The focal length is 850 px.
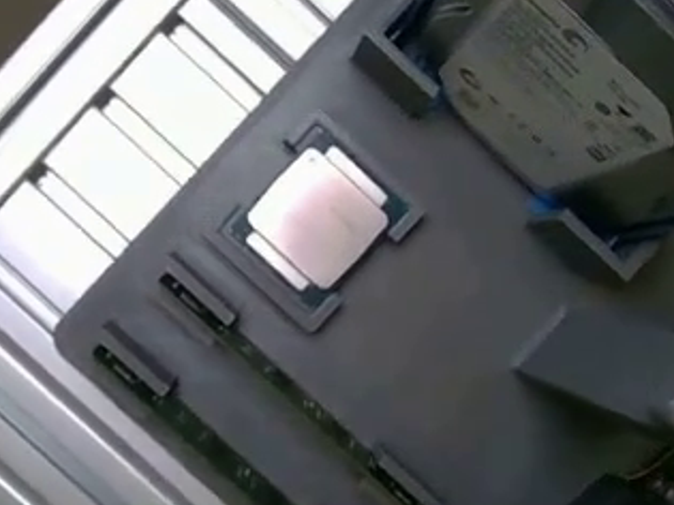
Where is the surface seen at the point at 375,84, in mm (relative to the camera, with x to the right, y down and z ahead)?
(14, -64, 332)

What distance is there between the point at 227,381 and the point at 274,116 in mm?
105

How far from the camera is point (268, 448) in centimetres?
32.7

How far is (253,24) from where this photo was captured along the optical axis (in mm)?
337

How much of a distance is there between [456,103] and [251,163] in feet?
0.262

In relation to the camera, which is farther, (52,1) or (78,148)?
(52,1)

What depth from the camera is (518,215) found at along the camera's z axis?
33.7 cm

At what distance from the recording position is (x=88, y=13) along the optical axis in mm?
329

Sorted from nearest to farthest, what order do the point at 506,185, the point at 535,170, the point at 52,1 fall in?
the point at 535,170 < the point at 506,185 < the point at 52,1

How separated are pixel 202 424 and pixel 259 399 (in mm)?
25

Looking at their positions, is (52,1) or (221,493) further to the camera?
(52,1)

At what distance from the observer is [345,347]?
1.081ft

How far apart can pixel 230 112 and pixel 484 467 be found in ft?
0.564

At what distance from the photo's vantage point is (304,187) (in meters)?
0.316

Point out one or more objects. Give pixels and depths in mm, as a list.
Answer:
- ram (302, 399): 325 mm
- processor chip (317, 217): 316 mm
- grey holder (491, 322): 335 mm
- slatted metal table (105, 191): 330 mm

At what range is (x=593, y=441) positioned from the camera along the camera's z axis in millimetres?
338

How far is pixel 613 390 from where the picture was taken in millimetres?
246

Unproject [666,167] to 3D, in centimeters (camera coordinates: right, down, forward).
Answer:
(9.0, -2.3, 24.3)
